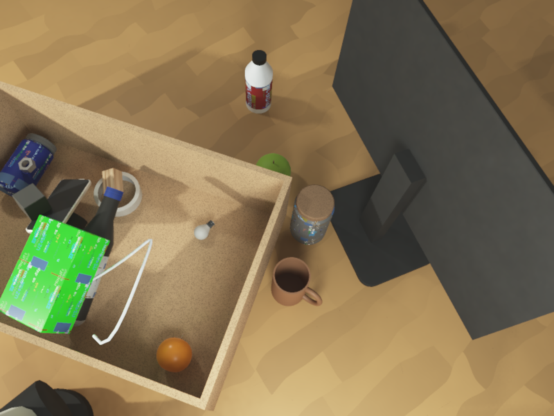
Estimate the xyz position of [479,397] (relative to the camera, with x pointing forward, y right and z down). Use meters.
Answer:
(0.857, 0.370, 0.346)

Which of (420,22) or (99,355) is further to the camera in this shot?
(99,355)

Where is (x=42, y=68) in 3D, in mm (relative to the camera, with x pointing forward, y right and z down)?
(1109, -554, -328)

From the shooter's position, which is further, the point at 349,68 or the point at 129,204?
the point at 129,204

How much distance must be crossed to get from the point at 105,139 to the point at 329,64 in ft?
1.844

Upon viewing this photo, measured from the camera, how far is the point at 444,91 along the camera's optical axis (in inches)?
23.74

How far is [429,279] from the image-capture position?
3.098 ft

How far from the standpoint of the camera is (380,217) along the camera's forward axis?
2.844ft

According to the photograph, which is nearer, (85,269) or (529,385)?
(85,269)

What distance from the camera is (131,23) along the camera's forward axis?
117.8 cm

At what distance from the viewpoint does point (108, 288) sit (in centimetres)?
90.4

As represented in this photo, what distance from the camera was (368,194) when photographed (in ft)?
3.293

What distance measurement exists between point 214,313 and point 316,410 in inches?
10.07

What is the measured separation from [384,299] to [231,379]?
33.0cm

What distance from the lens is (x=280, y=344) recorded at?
2.883 ft

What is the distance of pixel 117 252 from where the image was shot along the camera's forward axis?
93.3 centimetres

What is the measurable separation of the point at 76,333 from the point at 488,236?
2.367 feet
